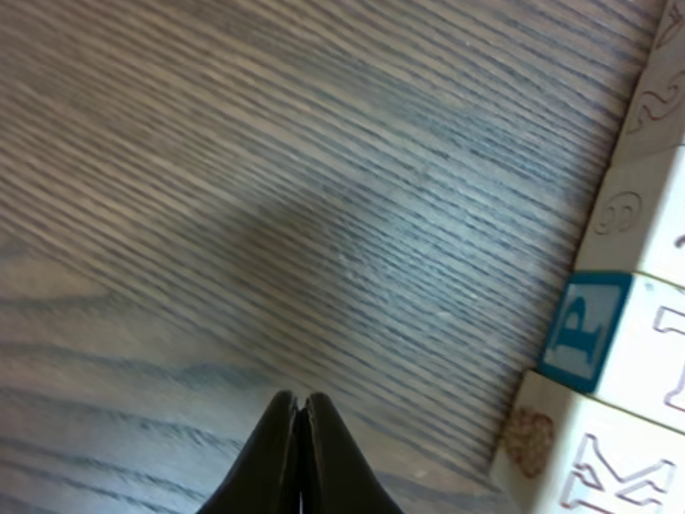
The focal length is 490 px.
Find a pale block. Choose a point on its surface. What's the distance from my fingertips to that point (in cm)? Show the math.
Where the fingertips would meet: at (297, 419), depth ~ 9.5 cm
Pale block: at (655, 349), depth ~ 10.6 cm
Forward = object depth - fingertip depth = 10.6 - 9.5 = 1.1 cm
Right of the fingertips ~ 7.8 cm
Down from the fingertips ~ -1.1 cm
Distance = sqrt(forward**2 + right**2 + down**2) = sqrt(1.1**2 + 7.8**2 + (-1.1)**2) = 8.0 cm
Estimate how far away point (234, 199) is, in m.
0.14
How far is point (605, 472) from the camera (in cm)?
10.4
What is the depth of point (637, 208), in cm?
11.6
